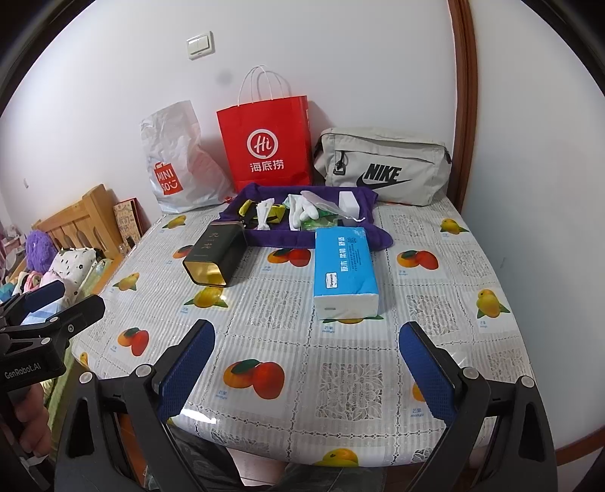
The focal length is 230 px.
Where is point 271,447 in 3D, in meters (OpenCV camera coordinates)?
(-0.041, 0.217, 0.199)

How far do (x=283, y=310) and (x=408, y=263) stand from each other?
241 millimetres

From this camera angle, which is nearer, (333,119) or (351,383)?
(351,383)

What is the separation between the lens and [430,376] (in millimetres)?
74

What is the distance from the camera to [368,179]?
0.546 meters

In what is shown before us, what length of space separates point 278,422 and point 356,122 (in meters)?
0.735

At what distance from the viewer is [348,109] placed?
1.918 ft

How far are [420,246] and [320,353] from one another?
29.3 centimetres

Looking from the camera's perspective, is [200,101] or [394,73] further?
[200,101]

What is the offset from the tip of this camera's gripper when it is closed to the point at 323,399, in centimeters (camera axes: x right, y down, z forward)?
(1.8, 13.3, 11.1)

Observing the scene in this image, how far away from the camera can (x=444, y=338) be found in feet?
0.913

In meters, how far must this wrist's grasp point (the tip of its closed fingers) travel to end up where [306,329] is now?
0.204

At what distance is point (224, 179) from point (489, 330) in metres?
0.735

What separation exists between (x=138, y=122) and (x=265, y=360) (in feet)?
3.014

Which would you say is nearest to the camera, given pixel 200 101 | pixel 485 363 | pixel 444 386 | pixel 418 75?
pixel 444 386

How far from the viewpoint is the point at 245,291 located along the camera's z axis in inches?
15.33

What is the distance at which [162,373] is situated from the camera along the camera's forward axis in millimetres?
65

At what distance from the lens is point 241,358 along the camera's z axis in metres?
0.292

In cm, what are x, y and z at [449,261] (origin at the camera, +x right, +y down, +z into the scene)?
(27.7, 0.8, 39.5)

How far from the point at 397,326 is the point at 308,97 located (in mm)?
637

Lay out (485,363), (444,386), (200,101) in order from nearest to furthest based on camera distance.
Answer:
(444,386) < (485,363) < (200,101)

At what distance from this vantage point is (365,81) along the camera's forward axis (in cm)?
52.1

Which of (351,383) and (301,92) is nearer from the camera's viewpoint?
(351,383)

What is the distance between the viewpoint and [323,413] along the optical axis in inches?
8.93

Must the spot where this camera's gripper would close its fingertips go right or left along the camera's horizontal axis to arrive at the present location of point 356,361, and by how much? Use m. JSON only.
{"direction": "right", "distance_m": 0.062}

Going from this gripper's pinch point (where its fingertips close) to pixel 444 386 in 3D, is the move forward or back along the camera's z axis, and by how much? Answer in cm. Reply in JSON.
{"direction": "back", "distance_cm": 6.6}

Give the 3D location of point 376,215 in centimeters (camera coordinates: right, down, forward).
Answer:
(16.2, -9.8, 52.6)
